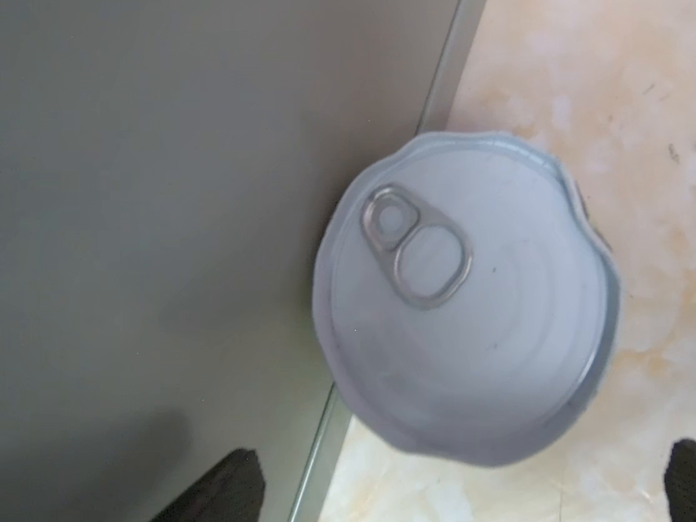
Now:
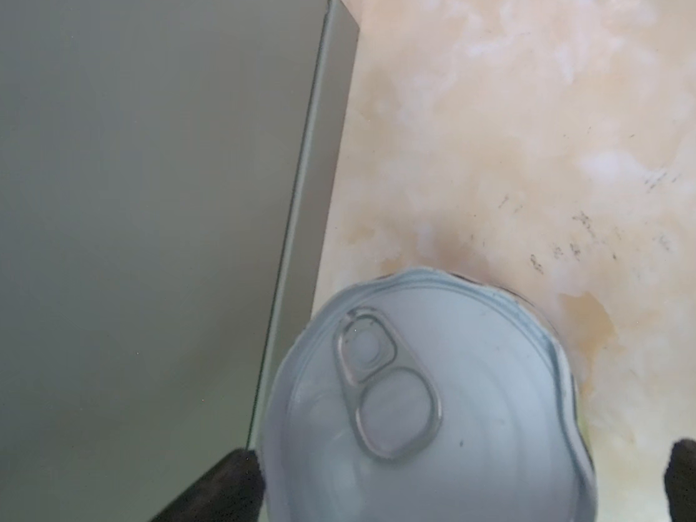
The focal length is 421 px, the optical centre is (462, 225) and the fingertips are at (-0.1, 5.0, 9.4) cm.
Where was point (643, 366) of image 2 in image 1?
out of view
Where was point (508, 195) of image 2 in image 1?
[655, 83]
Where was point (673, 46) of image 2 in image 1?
out of view
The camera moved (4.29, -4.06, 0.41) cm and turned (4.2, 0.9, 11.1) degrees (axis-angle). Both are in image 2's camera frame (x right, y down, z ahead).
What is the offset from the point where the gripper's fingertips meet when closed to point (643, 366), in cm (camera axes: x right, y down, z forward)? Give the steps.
Same point in image 1: out of view, so can't triangulate
Depth ≈ 13.9 cm
Right of the camera ≈ 6.0 cm
Down from the camera ≈ 4.4 cm
From the fingertips = (right, down, depth) − fingertips = (6.0, 4.4, 13.9) − (-0.1, 5.0, 9.4) = (6.1, -0.6, 4.5) cm
Is that point where the fingertips would close? no
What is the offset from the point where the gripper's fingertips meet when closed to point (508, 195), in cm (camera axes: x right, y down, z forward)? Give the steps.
Same point in image 1: (655, 83)
Lens distortion: small
Corrected for the turn = (655, 83) rotated by (-4.2, -0.9, -11.1) degrees = (616, 85)
Disparity in y = 85 − 195 = -110 px
Pixels from centre = 85 − 225 = -140 px
Depth = (focal length × move down − pixels from centre × move ahead) ÷ disparity = (421 × (-4.06) − (-140) × 0.41) ÷ (-110) = (-1709.26 − (-57.4)) ÷ (-110) = -1651.86 ÷ (-110) = 15.0 cm
Right of the camera = (x − centre x) × depth ÷ focal length = (508 − 462) × 15.0 ÷ 421 = 1.6 cm
Down from the camera = (y − centre y) × depth ÷ focal length = (195 − 225) × 15.0 ÷ 421 = -1.1 cm
From the fingertips = (right, down, depth) − fingertips = (1.6, -1.1, 15.0) − (-0.1, 5.0, 9.4) = (1.7, -6.1, 5.6) cm
Is that point where the fingertips would close? no
